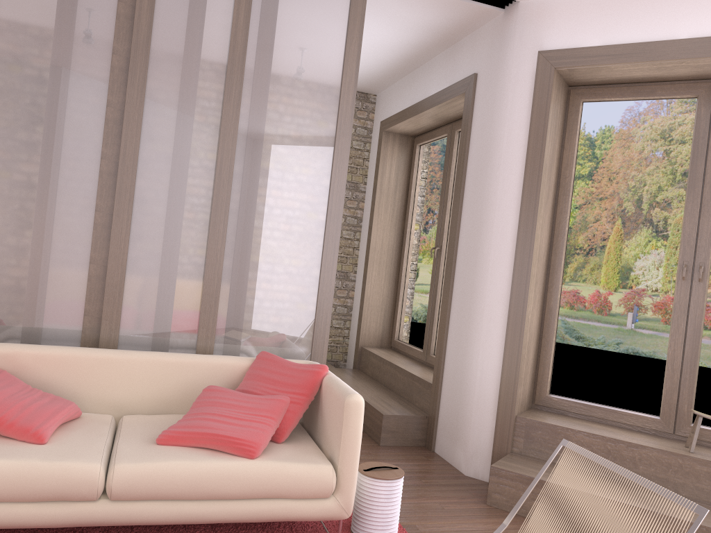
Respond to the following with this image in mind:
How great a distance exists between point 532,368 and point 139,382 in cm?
258

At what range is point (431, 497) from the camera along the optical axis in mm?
3716

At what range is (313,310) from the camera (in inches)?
151

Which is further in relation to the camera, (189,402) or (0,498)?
(189,402)

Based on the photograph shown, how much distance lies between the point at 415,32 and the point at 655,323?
2837mm

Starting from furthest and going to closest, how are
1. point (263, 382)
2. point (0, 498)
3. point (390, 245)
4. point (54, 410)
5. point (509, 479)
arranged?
point (390, 245) > point (509, 479) > point (263, 382) > point (54, 410) > point (0, 498)

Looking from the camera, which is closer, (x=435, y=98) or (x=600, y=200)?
(x=600, y=200)

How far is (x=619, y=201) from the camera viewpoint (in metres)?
4.11

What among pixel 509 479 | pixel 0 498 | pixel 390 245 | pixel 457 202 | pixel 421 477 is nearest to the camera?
pixel 0 498

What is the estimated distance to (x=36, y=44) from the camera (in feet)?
11.1

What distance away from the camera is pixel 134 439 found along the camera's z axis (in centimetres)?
286

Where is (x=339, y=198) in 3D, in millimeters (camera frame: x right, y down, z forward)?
(-102, -423, 3850)

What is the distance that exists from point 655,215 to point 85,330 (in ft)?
11.8

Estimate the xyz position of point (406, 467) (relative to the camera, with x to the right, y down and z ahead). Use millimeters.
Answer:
(350, 1380, 4228)

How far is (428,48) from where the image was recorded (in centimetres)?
526

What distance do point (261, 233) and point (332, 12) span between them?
143 cm

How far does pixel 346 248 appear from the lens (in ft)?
22.5

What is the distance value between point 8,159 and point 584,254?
361 centimetres

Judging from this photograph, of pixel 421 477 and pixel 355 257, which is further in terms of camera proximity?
pixel 355 257

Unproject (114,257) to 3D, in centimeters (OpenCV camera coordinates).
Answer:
(-137, -5, 351)

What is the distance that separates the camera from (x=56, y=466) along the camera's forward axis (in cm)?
246

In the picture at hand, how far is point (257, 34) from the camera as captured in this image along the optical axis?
366cm

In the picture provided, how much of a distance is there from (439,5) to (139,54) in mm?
2120
